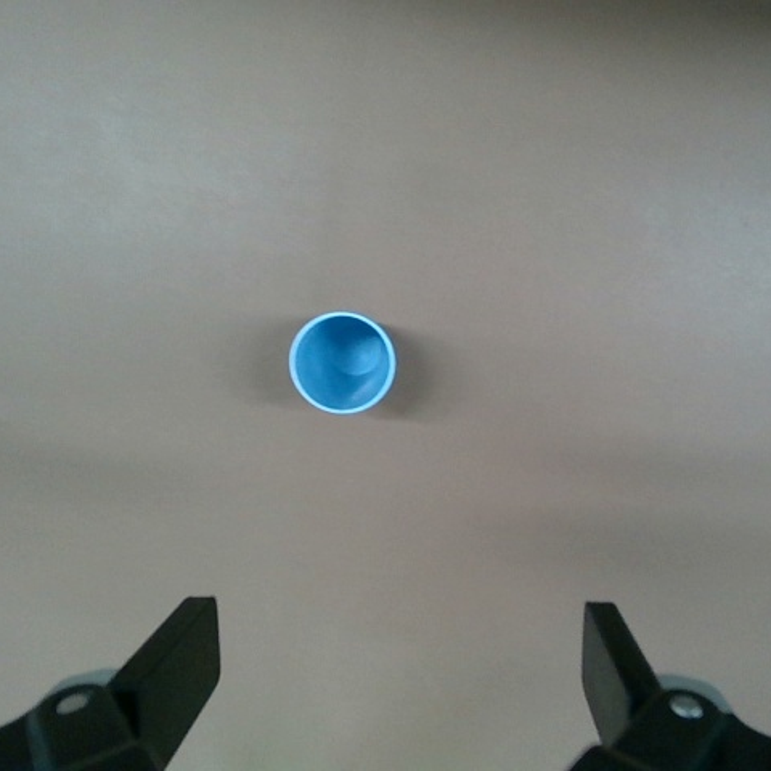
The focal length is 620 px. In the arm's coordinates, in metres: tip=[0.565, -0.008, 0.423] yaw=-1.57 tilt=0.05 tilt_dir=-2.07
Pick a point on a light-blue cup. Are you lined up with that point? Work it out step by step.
Light-blue cup: pixel (341, 352)
Going straight down, the gripper lands at: (412, 389)
Error right in the image ≈ -0.065 m
Error up in the image ≈ 0.036 m
Image right, in the arm's axes = (cos(yaw), sin(yaw)) = (cos(-1.57), sin(-1.57)) = (0.001, -1.000)
Image up, in the arm's axes = (-sin(yaw), cos(yaw)) = (1.000, 0.001)
Move = error right * image right + error up * image up = -0.065 * (0.001, -1.000) + 0.036 * (1.000, 0.001) = (0.036, 0.065) m
Target = tip + move = (0.565, -0.008) + (0.036, 0.065) = (0.601, 0.057) m
Length of the move = sqrt(0.036^2 + 0.065^2) = 0.074 m
Lined up (within 0.02 m)? 0.074 >= 0.02, so no
